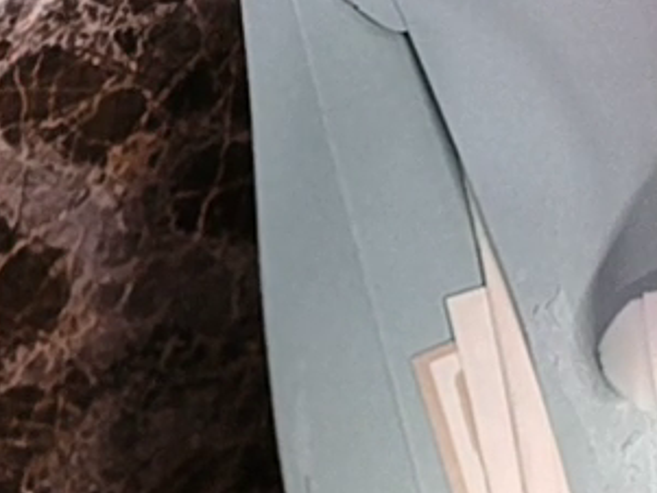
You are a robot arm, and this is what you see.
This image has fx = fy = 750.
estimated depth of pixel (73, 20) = 10.0 cm.
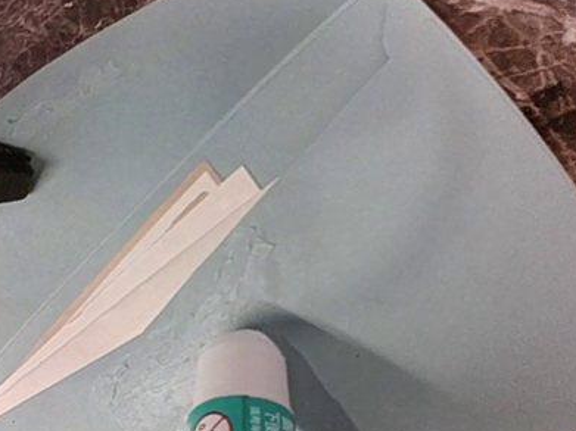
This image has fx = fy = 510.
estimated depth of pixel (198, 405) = 9.7 cm.
